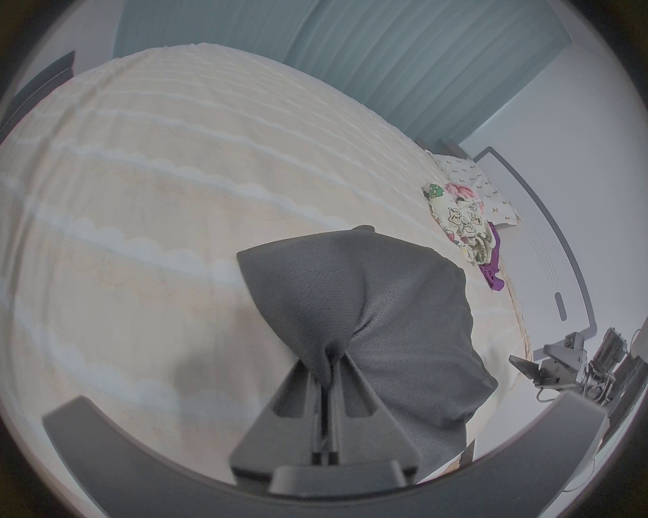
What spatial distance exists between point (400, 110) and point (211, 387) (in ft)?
5.771

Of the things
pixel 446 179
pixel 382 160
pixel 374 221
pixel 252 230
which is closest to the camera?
pixel 252 230

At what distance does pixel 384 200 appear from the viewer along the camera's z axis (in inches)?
10.11

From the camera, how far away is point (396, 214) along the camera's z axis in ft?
0.831

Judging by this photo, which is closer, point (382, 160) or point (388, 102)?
point (382, 160)

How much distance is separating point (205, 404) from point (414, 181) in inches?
21.85

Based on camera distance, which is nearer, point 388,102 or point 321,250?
point 321,250

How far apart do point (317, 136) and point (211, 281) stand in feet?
0.909

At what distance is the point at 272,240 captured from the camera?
0.128 m

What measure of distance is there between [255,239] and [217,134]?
0.142 metres

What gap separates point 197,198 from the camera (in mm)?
110

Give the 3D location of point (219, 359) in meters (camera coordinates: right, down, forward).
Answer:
(-0.055, 0.053, 0.076)

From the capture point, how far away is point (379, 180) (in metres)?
0.284

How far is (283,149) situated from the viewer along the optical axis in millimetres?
190

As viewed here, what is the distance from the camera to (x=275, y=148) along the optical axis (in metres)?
0.183

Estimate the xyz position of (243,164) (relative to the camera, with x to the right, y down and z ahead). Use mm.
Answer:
(-77, -91, 147)

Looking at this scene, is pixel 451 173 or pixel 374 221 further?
pixel 451 173

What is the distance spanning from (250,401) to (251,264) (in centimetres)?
8.2

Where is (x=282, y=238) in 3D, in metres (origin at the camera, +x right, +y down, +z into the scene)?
(-0.031, -0.016, 0.133)

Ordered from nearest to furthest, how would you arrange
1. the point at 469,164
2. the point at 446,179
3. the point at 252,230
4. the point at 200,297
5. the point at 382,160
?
1. the point at 200,297
2. the point at 252,230
3. the point at 382,160
4. the point at 446,179
5. the point at 469,164

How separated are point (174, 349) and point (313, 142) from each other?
28.6 cm

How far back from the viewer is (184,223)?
0.097m

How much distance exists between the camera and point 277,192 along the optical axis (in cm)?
15.2
